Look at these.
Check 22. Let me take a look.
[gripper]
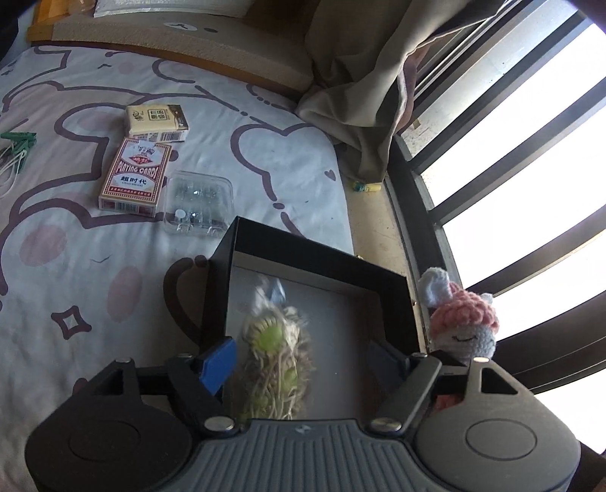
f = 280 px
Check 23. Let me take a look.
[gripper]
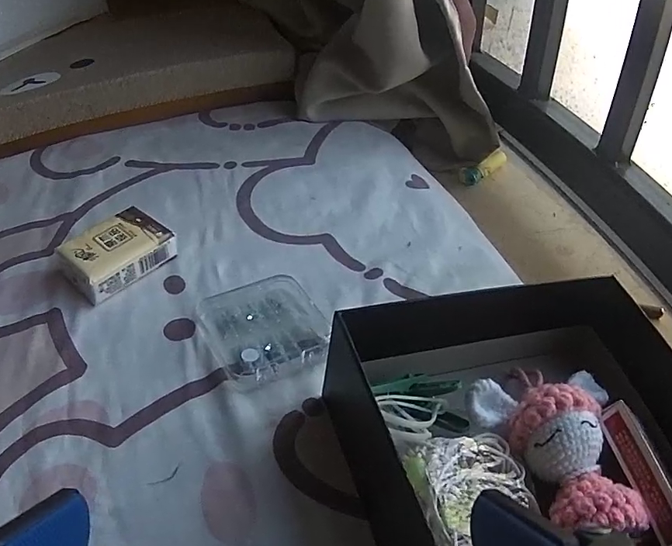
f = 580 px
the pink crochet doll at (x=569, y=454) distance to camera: 272 mm.
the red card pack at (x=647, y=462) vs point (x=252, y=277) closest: The red card pack at (x=647, y=462).
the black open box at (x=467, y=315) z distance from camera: 328 mm.
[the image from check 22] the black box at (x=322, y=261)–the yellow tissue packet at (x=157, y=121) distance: 245 mm.
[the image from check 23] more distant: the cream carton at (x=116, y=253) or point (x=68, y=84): Point (x=68, y=84).
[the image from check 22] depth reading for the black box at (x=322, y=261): 265 mm.
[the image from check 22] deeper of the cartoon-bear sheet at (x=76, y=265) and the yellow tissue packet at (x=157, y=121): The yellow tissue packet.
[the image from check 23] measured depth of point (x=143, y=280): 402 mm.
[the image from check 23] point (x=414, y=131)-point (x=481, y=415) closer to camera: Point (x=481, y=415).
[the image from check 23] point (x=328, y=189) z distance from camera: 504 mm.
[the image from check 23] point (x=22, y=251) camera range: 418 mm.
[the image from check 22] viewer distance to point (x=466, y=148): 393 mm.
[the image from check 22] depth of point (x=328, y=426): 60 mm.
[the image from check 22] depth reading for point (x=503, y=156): 302 mm.
